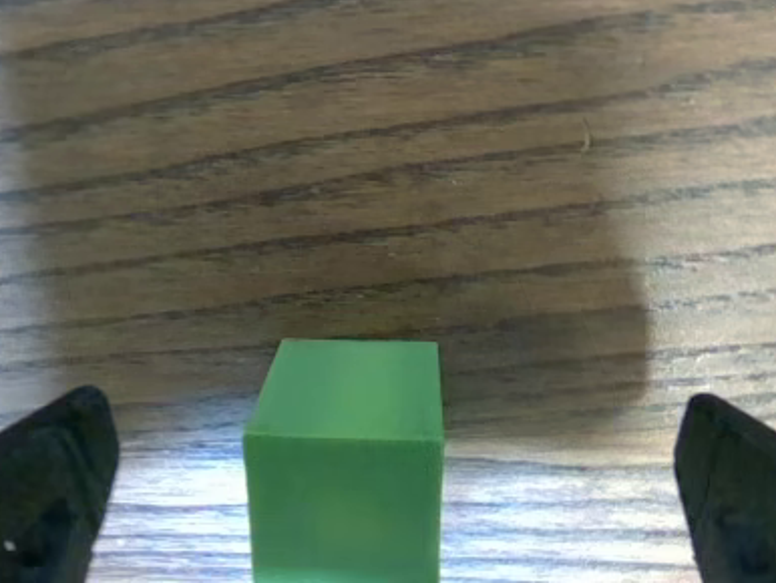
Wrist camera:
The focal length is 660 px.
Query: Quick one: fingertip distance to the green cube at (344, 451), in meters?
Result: 0.016 meters
